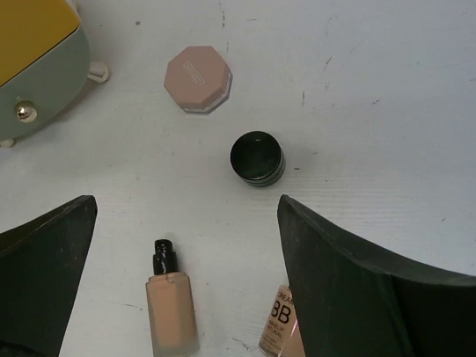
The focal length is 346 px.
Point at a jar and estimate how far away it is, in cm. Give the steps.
Pixel: (258, 159)
Edge pixels: (238, 138), (278, 179)
Size in pixels = sqrt((278 - 238)^2 + (179 - 138)^2) = 57 px
True size: about 5.1 cm
Distance from the camera = focal length * true size / size in pixels = 346 * 5.1 / 57 = 31.0 cm
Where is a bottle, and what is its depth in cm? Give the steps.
Pixel: (171, 311)
Edge pixels: (147, 301), (191, 296)
Size in pixels = sqrt((191 - 147)^2 + (301 - 296)^2) = 44 px
True size: about 3.9 cm
Distance from the camera = focal length * true size / size in pixels = 346 * 3.9 / 44 = 30.7 cm
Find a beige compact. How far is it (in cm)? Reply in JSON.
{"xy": [198, 80], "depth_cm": 34.2}
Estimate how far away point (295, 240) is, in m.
0.128
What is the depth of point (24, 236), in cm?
9.7
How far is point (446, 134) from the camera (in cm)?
28.2
